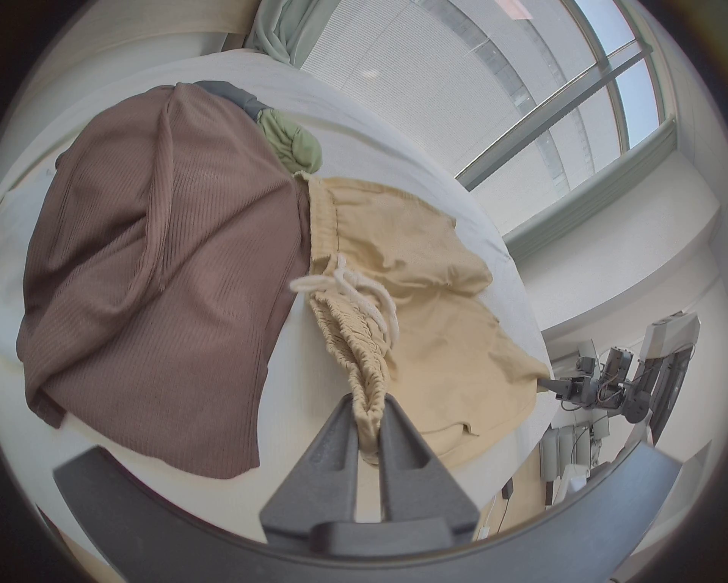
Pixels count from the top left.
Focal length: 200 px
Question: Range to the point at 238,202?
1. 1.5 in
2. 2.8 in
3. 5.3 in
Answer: 3. 5.3 in

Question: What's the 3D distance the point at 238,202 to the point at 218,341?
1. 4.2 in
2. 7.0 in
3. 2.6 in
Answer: 1. 4.2 in

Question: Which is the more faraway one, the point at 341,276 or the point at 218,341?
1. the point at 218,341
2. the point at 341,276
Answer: 2. the point at 341,276

